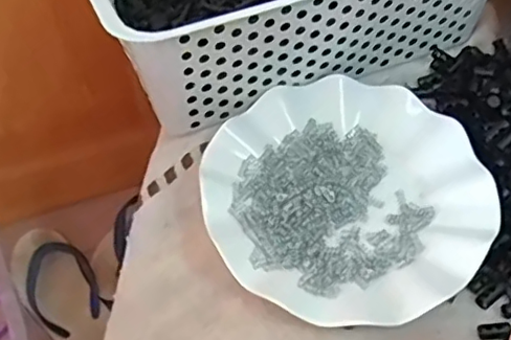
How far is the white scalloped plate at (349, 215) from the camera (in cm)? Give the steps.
Edges: (200, 200), (499, 200)
Actual size ~ 20.1 cm
Apparent size = 499 - 200 = 299 px
Focal length ~ 610 px
Depth = focal length * actual size / apparent size = 610 * 20.1 / 299 = 41.0 cm
